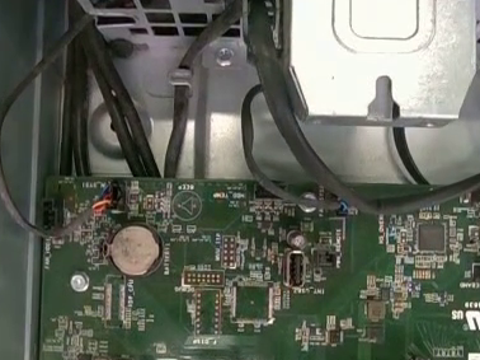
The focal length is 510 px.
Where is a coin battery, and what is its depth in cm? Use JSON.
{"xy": [135, 248], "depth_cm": 20.4}
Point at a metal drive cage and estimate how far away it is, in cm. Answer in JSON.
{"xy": [381, 13], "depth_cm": 13.0}
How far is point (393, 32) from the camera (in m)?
0.130
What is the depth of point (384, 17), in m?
0.130
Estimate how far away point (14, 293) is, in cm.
19.3
